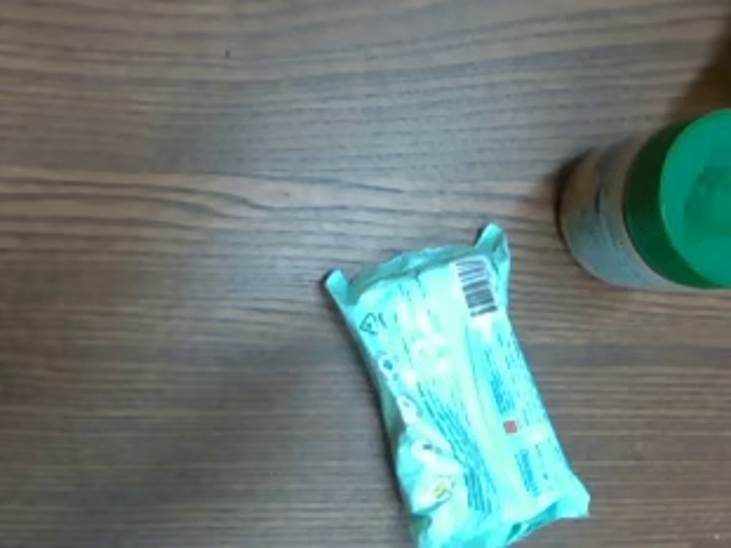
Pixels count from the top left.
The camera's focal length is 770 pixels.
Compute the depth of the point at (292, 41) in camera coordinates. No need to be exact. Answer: approximately 33 cm
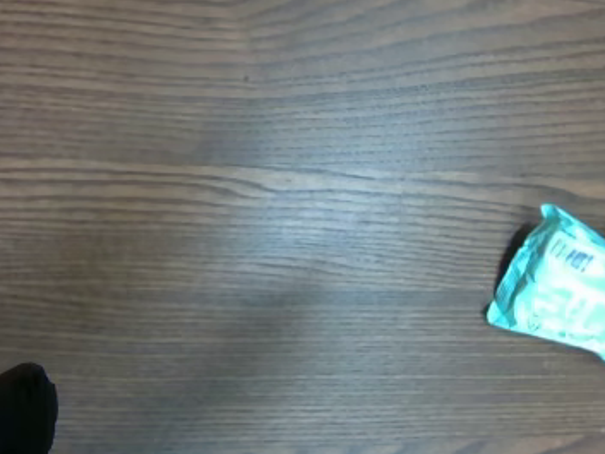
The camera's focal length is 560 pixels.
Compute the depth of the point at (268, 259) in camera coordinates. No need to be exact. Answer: approximately 33 cm
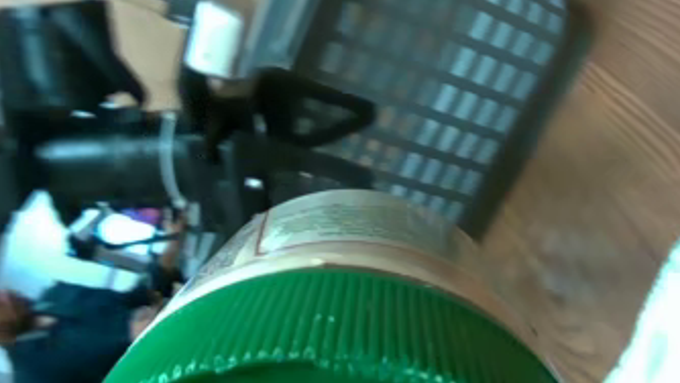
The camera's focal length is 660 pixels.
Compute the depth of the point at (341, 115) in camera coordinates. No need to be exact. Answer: approximately 46 cm
